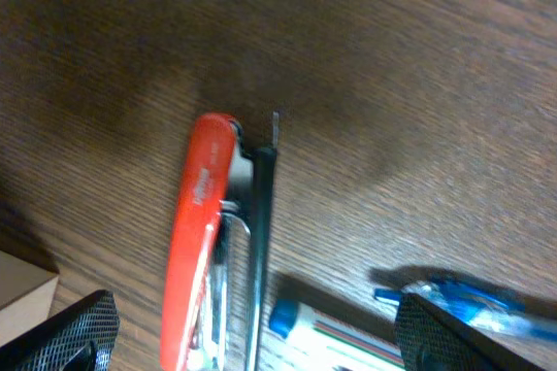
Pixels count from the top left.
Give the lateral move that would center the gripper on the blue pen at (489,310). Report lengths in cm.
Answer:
Maybe 9 cm to the right.
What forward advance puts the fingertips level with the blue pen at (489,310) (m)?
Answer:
0.02 m forward.
